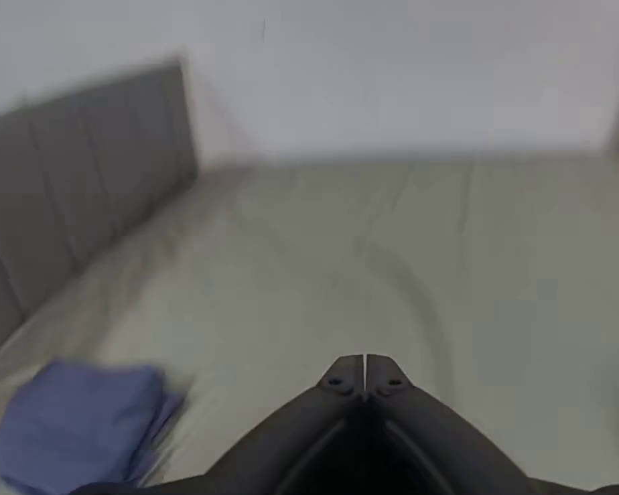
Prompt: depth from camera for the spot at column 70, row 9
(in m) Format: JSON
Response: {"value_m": 1.118}

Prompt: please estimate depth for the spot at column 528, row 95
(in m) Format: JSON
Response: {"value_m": 0.958}

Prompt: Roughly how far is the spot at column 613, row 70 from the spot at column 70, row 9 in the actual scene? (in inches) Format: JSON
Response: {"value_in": 78.0}

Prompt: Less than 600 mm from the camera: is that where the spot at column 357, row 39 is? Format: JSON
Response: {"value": false}

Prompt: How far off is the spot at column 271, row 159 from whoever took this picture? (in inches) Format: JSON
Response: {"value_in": 49.5}

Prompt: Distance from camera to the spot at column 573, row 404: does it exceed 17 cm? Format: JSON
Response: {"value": true}

